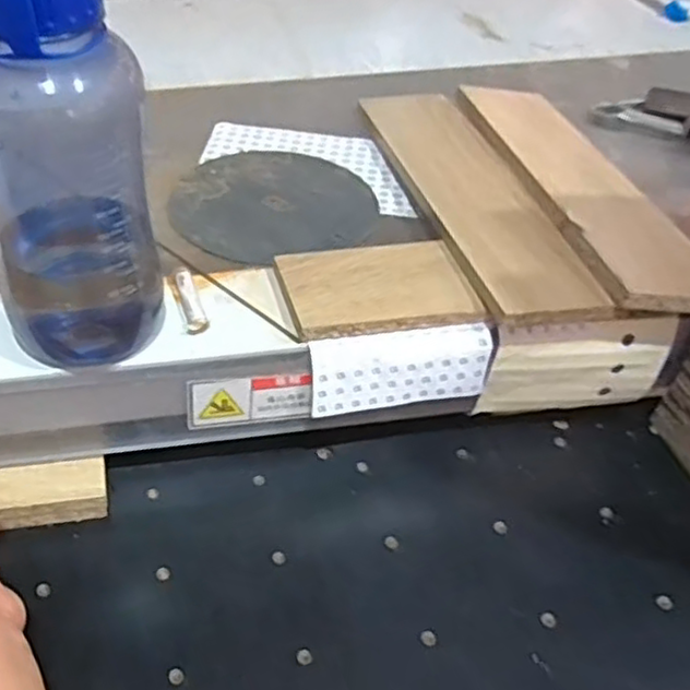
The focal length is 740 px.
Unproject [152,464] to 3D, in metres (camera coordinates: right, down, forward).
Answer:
(-0.155, 0.096, 0.562)

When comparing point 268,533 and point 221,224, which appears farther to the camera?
point 221,224

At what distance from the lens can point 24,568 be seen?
0.478m

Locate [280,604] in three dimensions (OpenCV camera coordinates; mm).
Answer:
(-46, 178, 489)

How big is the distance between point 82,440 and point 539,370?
0.344 metres

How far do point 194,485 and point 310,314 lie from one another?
15.9 centimetres

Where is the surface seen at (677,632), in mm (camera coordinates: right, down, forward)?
(212, 193, 519)

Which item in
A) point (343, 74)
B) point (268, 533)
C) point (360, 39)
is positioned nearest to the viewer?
point (268, 533)

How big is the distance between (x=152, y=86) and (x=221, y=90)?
0.078 meters

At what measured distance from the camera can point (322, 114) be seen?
2.643ft

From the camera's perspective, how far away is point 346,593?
50.5 cm

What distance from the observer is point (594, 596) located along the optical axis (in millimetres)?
534

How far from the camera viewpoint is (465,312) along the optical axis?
1.823ft

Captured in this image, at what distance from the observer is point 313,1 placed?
1024 millimetres

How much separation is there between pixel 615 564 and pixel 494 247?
0.246m

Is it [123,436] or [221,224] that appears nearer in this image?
[123,436]

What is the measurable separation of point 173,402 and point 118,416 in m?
0.041

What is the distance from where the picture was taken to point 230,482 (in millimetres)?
561

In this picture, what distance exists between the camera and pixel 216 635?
46.2 cm

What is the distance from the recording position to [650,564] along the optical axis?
55.9 centimetres

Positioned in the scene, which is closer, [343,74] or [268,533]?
[268,533]

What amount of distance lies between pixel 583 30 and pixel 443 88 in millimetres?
253

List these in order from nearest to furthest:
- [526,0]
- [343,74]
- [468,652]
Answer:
1. [468,652]
2. [343,74]
3. [526,0]
